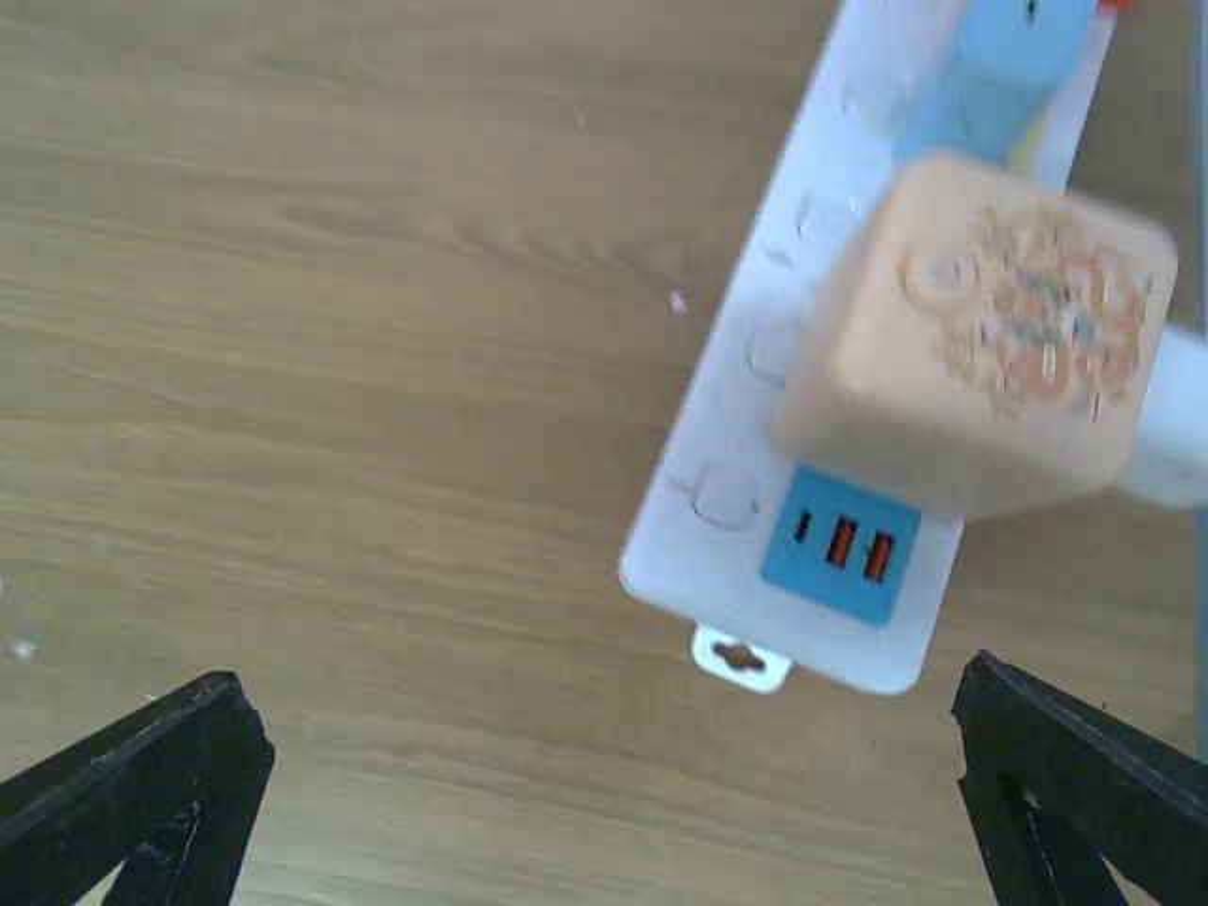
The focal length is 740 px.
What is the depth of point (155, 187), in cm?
24.5
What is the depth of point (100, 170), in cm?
24.7
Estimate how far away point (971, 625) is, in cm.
20.9
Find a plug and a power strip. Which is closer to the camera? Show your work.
Plug: at (1016, 48), depth ~ 16.4 cm
Power strip: at (710, 510), depth ~ 18.7 cm
Comparison: 16.4 < 18.7
Closer: plug
